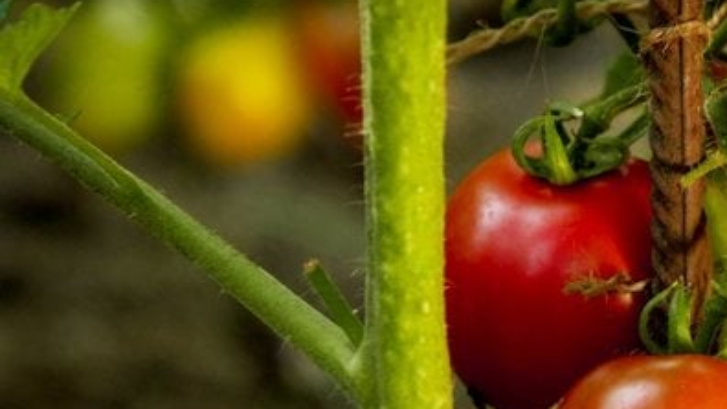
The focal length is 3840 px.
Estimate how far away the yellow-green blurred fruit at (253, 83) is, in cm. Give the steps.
Edge pixels: (245, 19), (245, 165)
Physical size ≈ 9.4 cm
Size in the image = 165 - 19 = 146 px
Distance = focal length × physical size / size in the image = 3840 × 9.4 / 146 = 247.2 cm
